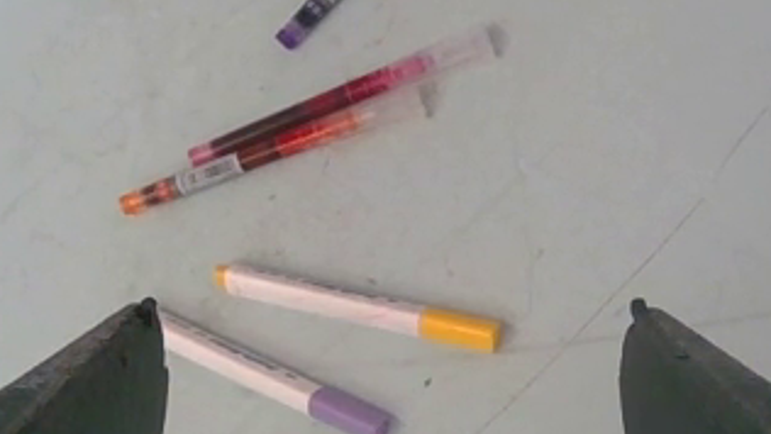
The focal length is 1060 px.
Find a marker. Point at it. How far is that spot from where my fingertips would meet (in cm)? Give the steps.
Where the fingertips would meet: at (390, 327), depth ~ 14.9 cm
Marker: at (447, 327), depth ~ 40.9 cm
Ahead = object depth - fingertip depth = 40.9 - 14.9 = 26.0 cm
Right of the fingertips ~ 1.9 cm
Down from the fingertips ~ 3.0 cm
Distance = sqrt(ahead**2 + right**2 + down**2) = sqrt(26.0**2 + 1.9**2 + 3.0**2) = 26.2 cm
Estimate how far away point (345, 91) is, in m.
0.458
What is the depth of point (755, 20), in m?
0.427
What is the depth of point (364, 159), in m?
0.452
